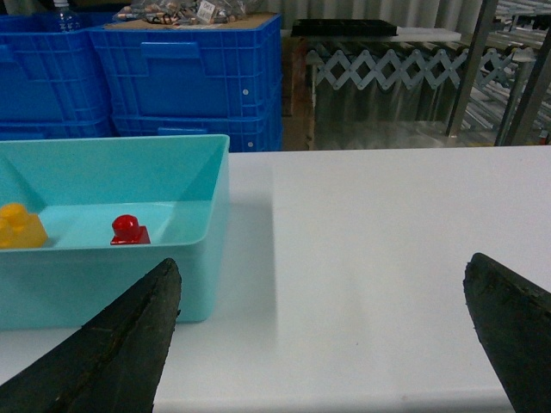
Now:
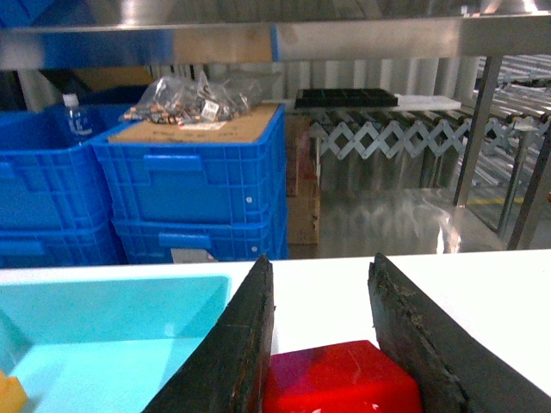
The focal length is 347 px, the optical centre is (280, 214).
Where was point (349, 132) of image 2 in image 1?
[346, 60]
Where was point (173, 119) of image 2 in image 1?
[168, 18]
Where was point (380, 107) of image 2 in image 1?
[379, 36]
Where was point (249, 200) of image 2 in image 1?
[245, 92]
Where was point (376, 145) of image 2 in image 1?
[373, 76]
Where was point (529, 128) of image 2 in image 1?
[528, 60]
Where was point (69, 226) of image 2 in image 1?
[70, 118]
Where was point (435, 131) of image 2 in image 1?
[432, 61]
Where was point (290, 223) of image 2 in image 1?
[285, 143]
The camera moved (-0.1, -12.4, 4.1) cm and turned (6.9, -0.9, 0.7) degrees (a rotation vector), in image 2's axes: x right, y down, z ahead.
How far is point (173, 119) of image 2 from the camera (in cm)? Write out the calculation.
Same point in image 1: (168, 18)
Lens distortion: small
Corrected for the turn = (168, 18) rotated by (-6.9, 0.9, -0.7) degrees = (178, 72)
Disparity in y = 72 - 119 = -47 px
Pixels from centre = 72 - 214 = -142 px
Depth = (focal length * move down - pixels from centre * move ahead) / disparity = (347 * (-12.4) - (-142) * 4.1) / (-47) = (-4302.8 - (-582.2)) / (-47) = -3720.6 / (-47) = 79.2 cm
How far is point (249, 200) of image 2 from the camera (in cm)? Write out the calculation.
Same point in image 1: (245, 92)
Lens distortion: small
Corrected for the turn = (245, 92) rotated by (-6.9, 0.9, -0.7) degrees = (250, 138)
Disparity in y = 138 - 200 = -62 px
Pixels from centre = 138 - 214 = -76 px
Depth = (focal length * move down - pixels from centre * move ahead) / disparity = (347 * (-12.4) - (-76) * 4.1) / (-62) = (-4302.8 - (-311.6)) / (-62) = -3991.2 / (-62) = 64.4 cm
